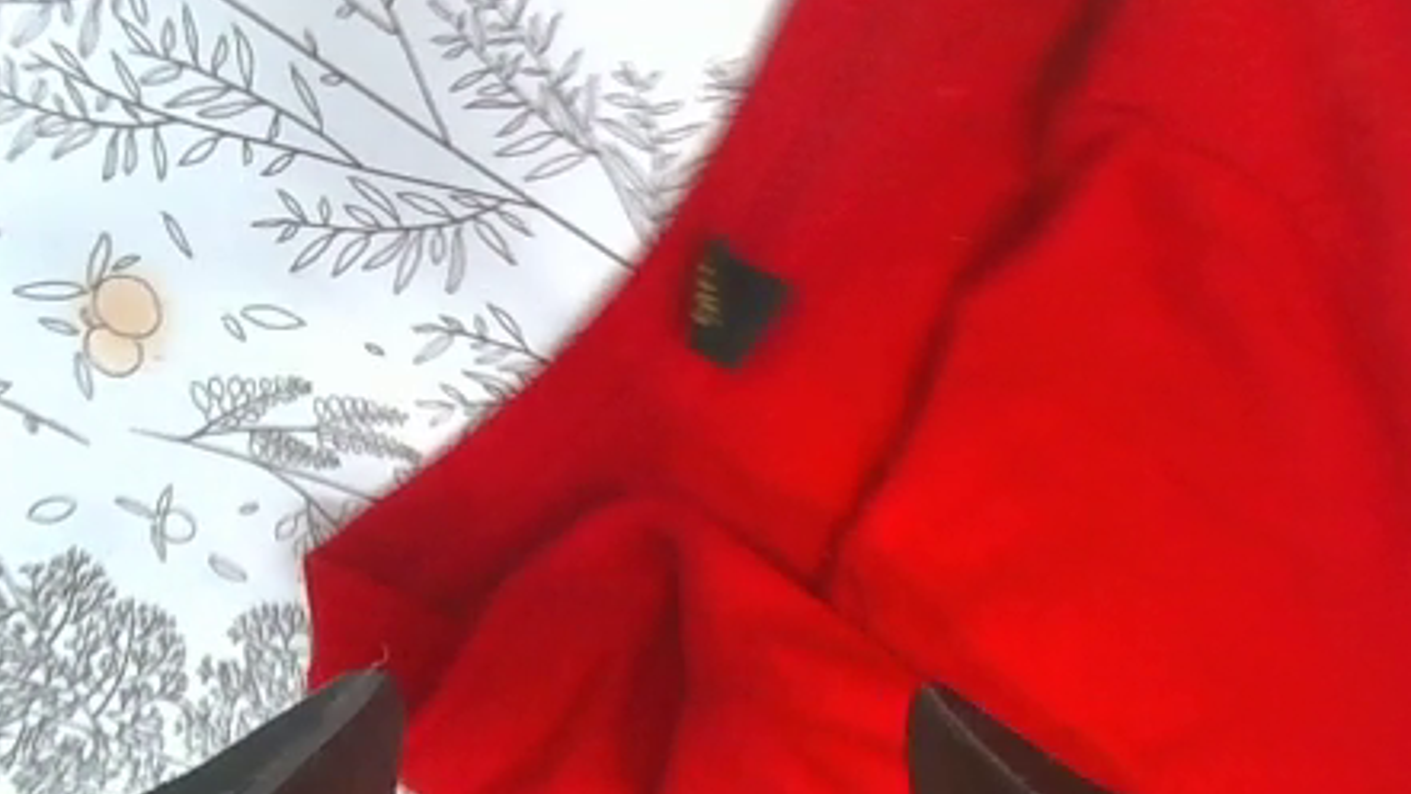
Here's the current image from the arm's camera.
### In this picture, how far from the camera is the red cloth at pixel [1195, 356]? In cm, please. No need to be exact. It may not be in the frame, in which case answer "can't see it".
20 cm

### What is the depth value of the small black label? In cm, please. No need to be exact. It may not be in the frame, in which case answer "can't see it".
19 cm

